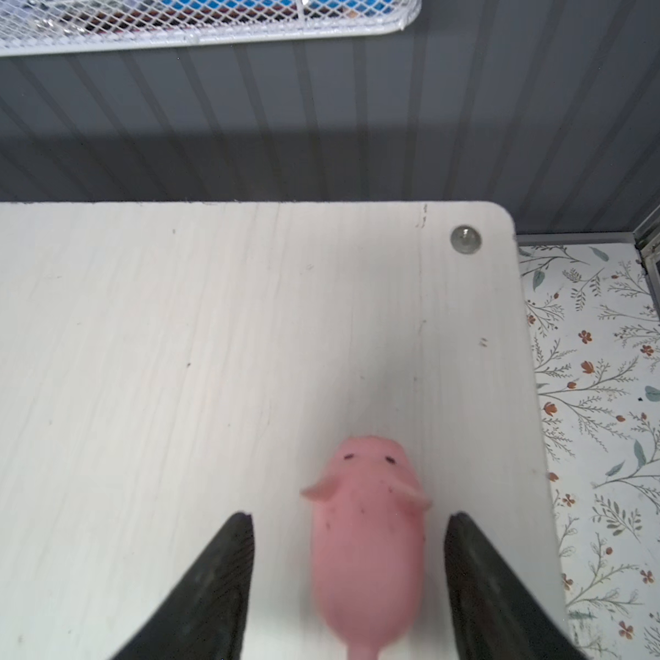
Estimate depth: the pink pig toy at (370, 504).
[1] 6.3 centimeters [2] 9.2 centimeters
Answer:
[2]
